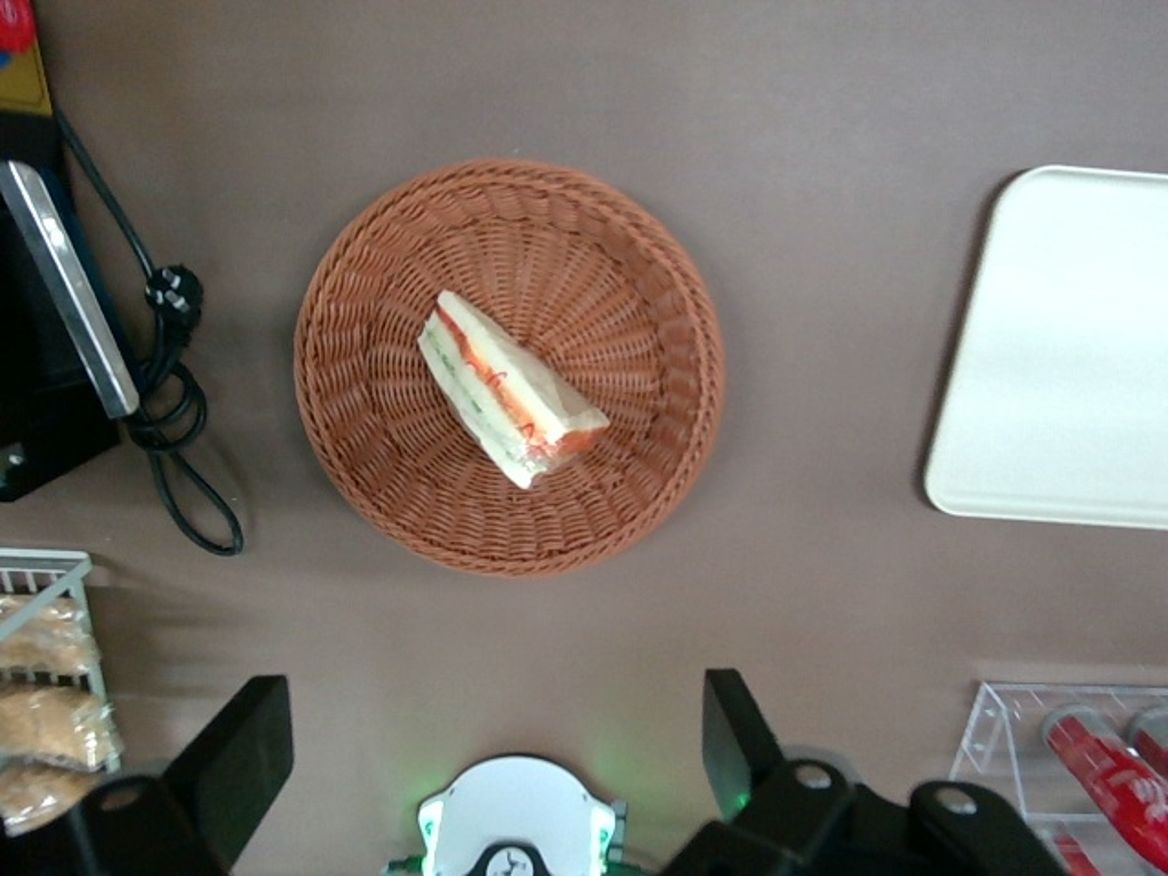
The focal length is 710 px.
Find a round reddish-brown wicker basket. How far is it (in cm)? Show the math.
Pixel: (544, 247)
Endpoints: (296, 368), (723, 368)
Size in pixels = 723 − 296 = 427 px
Physical size ≈ 29.1 cm
Depth = focal length × physical size / size in pixels = 710 × 29.1 / 427 = 48.4 cm
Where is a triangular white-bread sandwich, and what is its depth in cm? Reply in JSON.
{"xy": [517, 406], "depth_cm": 43.5}
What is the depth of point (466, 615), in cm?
61.1
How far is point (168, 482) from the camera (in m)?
0.565
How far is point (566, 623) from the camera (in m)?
0.614
